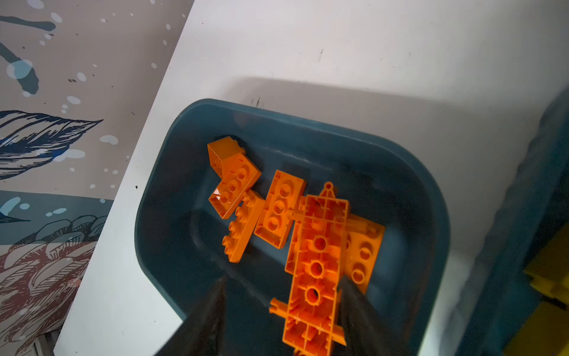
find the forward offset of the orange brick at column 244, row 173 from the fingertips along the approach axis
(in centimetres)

13.7 cm

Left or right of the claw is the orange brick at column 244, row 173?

left

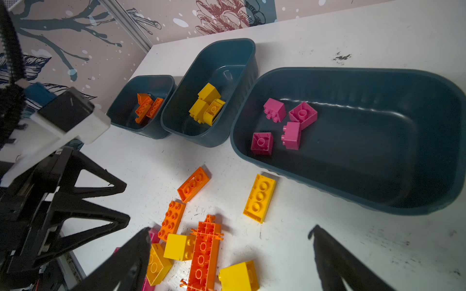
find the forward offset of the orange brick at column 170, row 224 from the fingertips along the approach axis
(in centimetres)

14.3 cm

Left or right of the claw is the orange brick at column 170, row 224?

left

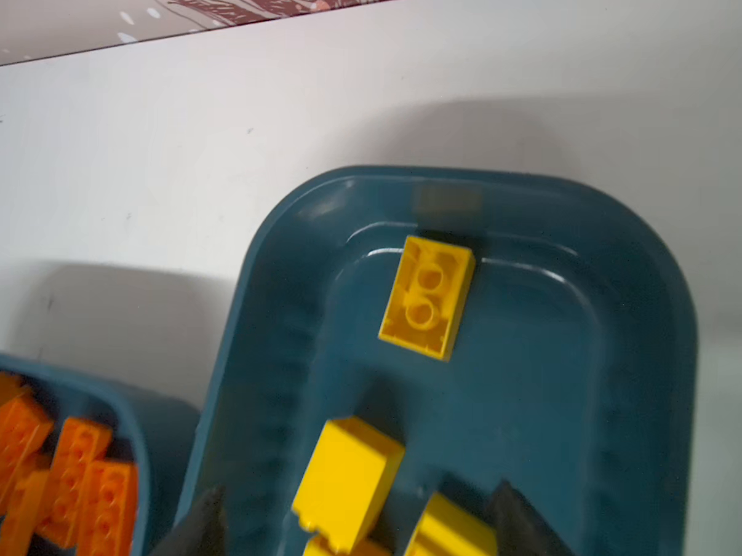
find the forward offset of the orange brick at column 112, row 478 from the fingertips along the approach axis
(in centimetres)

11.1 cm

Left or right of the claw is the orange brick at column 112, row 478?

left

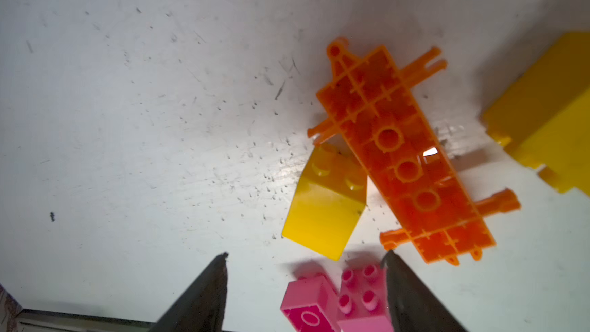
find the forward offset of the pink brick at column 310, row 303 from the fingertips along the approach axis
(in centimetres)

2.5 cm

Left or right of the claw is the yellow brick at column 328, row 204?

right

